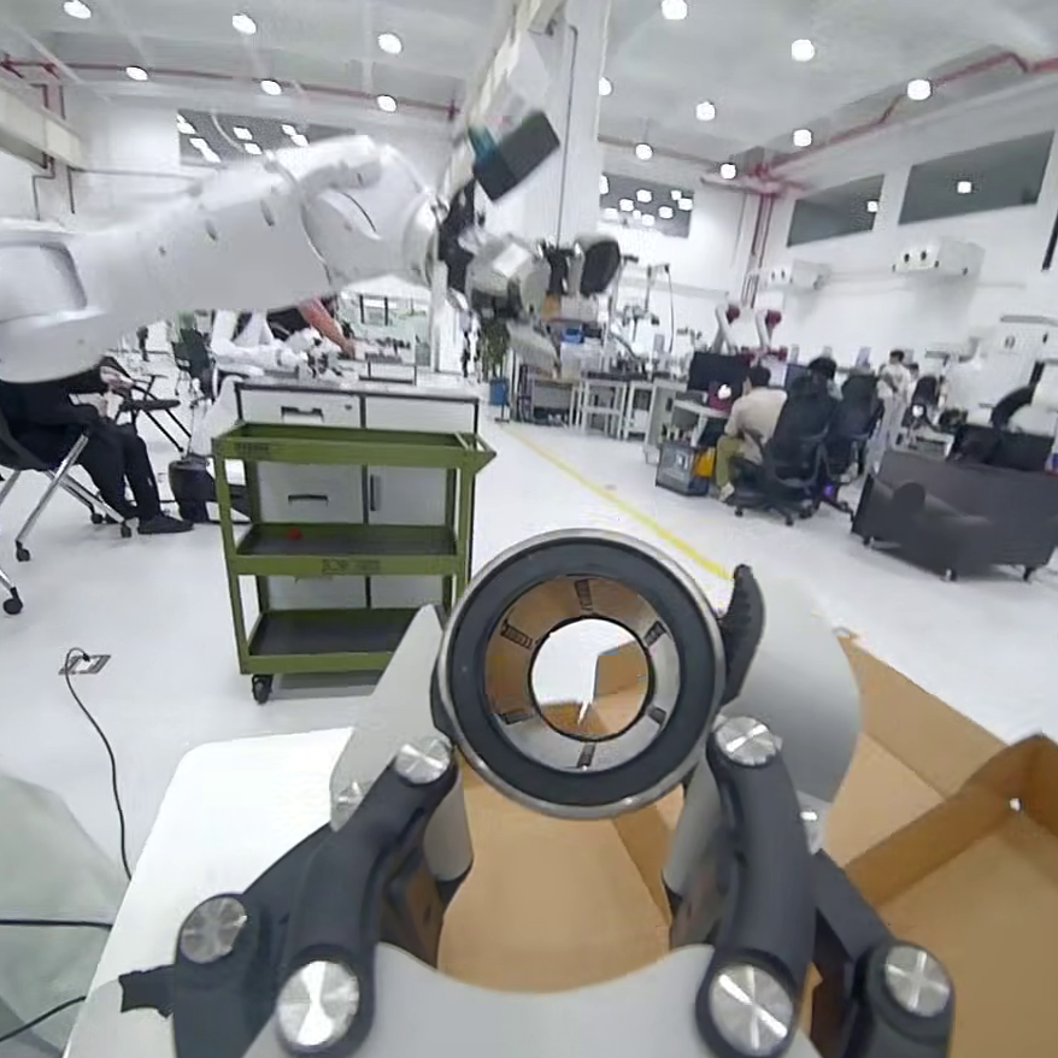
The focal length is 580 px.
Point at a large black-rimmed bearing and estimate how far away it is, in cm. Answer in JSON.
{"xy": [683, 677], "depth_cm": 10.4}
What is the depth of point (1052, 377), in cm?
294.0
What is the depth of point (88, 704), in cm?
148.7
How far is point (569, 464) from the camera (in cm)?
474.0
